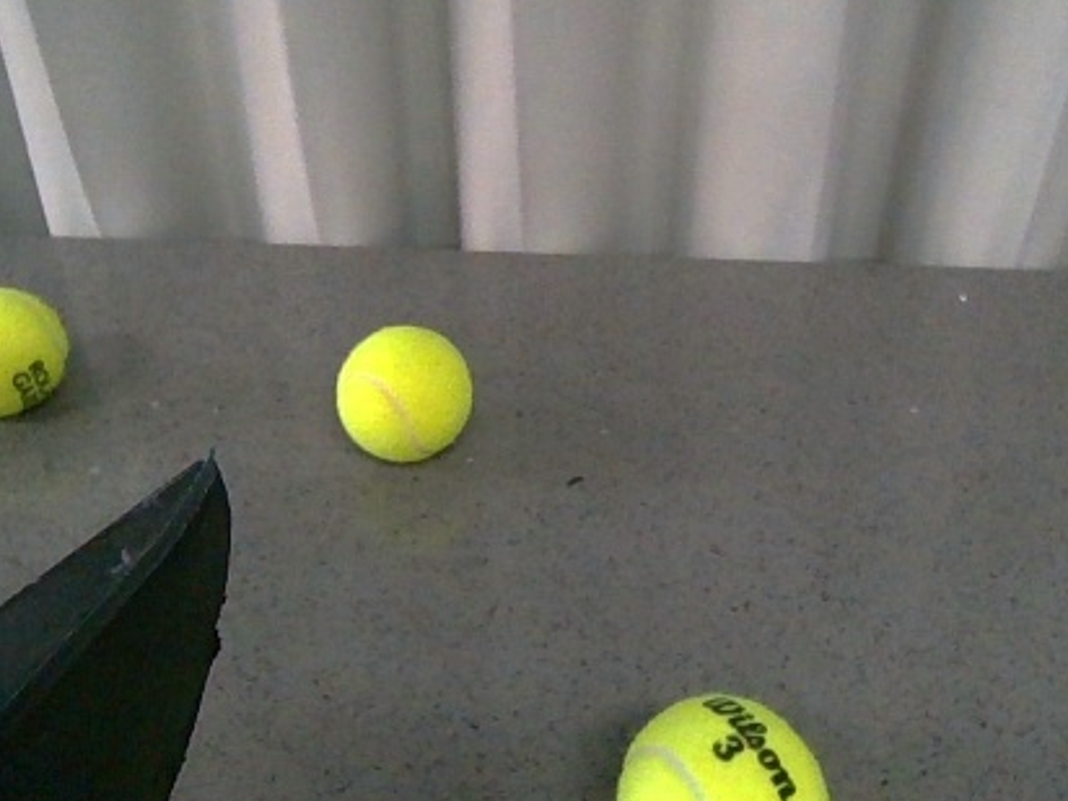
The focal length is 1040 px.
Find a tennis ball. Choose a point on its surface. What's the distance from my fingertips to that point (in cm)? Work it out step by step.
Where the fingertips would meet: at (639, 498), depth ≈ 10.0 cm
Tennis ball: at (721, 797), depth ≈ 31.1 cm
Ahead = object depth - fingertip depth = 31.1 - 10.0 = 21.1 cm
Right of the fingertips ≈ 4.2 cm
Down from the fingertips ≈ 13.9 cm
Straight-line distance = sqrt(ahead^2 + right^2 + down^2) = sqrt(21.1^2 + 4.2^2 + 13.9^2) = 25.6 cm
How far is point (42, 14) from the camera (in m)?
0.647
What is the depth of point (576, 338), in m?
0.641
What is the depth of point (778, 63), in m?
0.650
